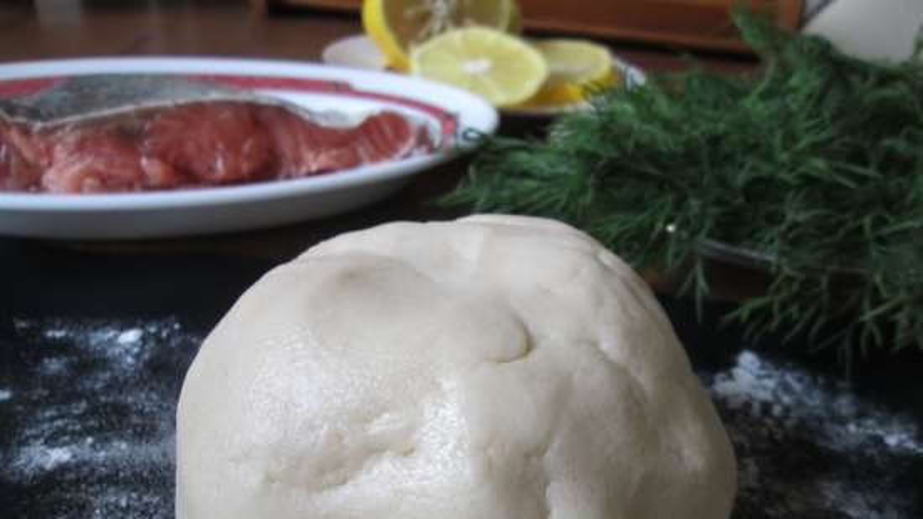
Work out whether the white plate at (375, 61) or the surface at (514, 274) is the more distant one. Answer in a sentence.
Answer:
The white plate at (375, 61) is the farther one.
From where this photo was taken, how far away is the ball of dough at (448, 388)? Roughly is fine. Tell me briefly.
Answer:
Looks like 0.35 meters.
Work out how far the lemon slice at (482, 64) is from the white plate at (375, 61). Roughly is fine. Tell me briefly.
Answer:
Just about 0.07 meters.
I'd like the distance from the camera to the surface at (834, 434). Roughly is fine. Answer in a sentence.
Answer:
That's 0.42 meters.
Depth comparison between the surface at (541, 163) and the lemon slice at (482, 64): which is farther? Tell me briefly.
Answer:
The lemon slice at (482, 64), I'd say.
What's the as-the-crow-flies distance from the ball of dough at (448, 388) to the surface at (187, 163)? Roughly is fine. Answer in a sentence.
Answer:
I get 0.18 meters.
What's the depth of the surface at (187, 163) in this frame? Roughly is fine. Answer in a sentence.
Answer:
Its depth is about 0.49 meters.
